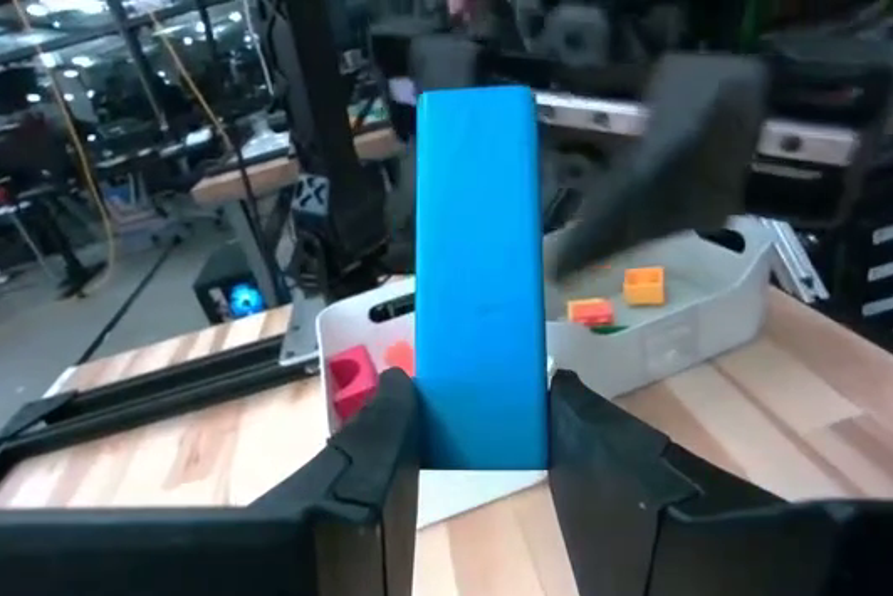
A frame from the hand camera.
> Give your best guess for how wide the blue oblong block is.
1.0 in.
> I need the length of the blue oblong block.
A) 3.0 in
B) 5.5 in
A)
